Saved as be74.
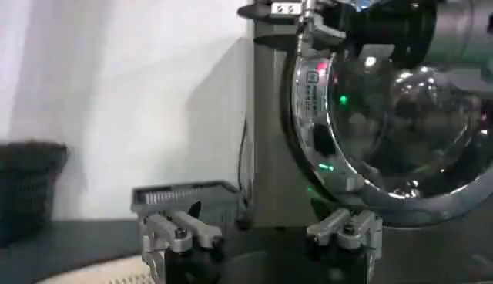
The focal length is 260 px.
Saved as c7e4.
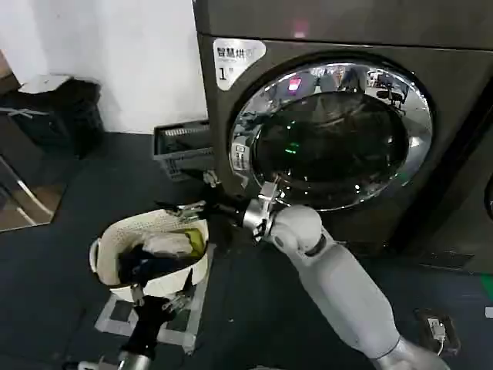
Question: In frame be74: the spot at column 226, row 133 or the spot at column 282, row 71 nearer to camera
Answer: spot at column 282, row 71

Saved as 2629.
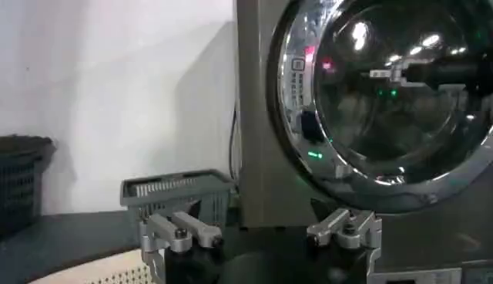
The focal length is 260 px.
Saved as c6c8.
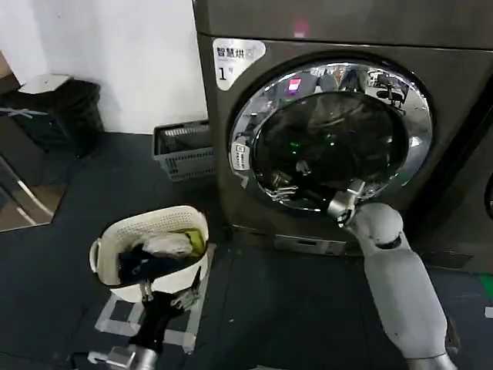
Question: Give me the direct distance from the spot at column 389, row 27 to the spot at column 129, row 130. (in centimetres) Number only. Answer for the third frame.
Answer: 96.3

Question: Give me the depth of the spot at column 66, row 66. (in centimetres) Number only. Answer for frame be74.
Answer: 100.0

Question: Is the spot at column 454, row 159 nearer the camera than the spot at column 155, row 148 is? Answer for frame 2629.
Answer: yes

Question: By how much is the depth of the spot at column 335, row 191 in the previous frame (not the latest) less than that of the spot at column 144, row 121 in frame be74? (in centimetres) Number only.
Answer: 54.0

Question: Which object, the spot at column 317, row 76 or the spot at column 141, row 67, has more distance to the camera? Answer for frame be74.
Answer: spot at column 141, row 67

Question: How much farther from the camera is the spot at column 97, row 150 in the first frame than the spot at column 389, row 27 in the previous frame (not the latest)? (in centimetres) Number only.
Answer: 52.4

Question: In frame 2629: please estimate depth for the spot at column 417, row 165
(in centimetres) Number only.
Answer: 56.7

